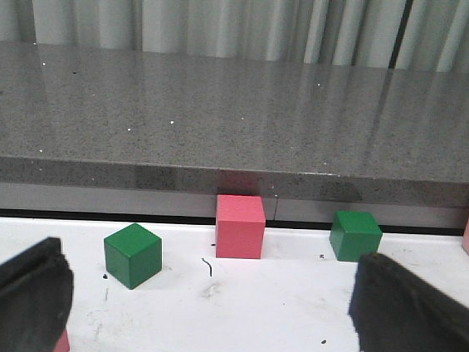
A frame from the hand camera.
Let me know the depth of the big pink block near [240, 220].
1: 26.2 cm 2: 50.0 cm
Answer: 2
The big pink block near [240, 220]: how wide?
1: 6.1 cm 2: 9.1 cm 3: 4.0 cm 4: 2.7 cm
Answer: 1
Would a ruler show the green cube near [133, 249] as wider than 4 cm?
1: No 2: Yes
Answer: 2
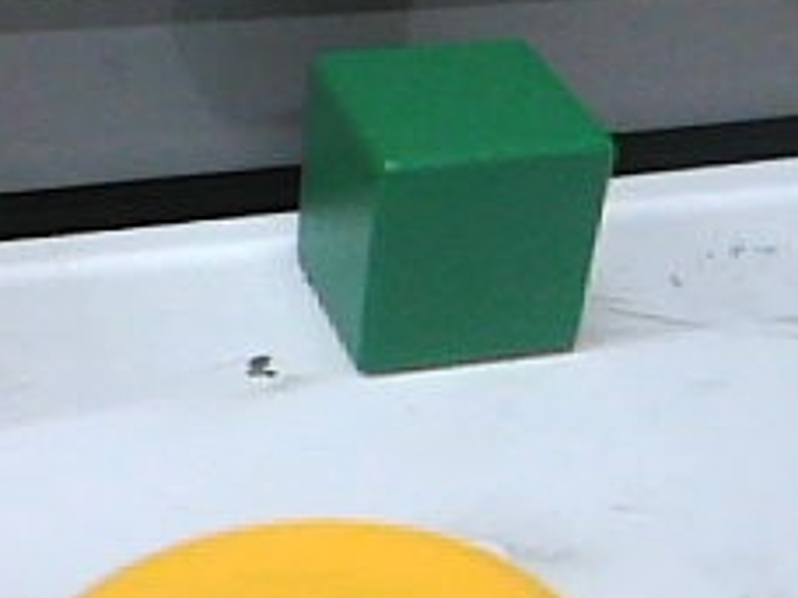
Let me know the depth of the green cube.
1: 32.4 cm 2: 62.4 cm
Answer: 1
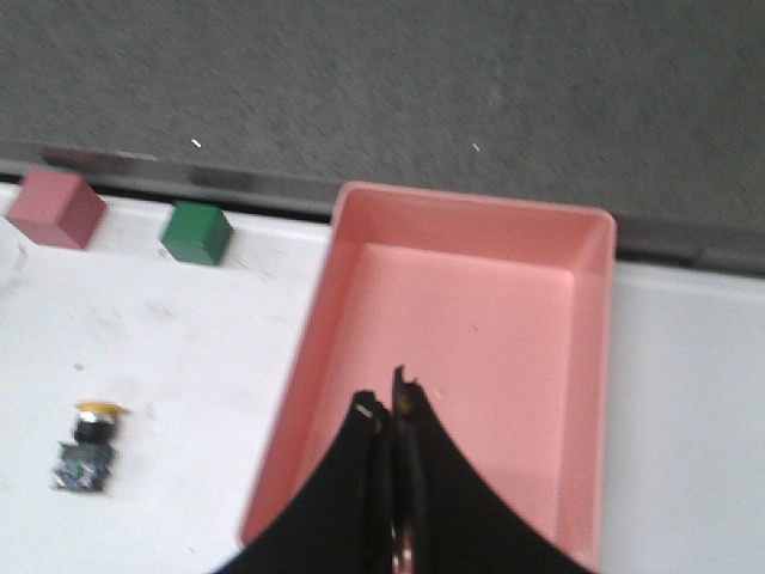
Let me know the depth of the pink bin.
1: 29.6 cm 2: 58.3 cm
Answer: 2
